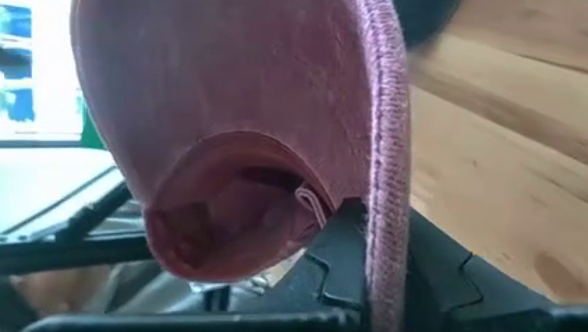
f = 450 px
Depth-wise, which is further back, the surface at (10,329) or the surface at (418,87)?
Answer: The surface at (10,329)
How far into the scene is the surface at (343,85), counting from the camera?
Answer: 12.5 centimetres
For my depth test, please say which of the surface at (343,163) and the surface at (413,42) is the farther object.
Answer: The surface at (413,42)
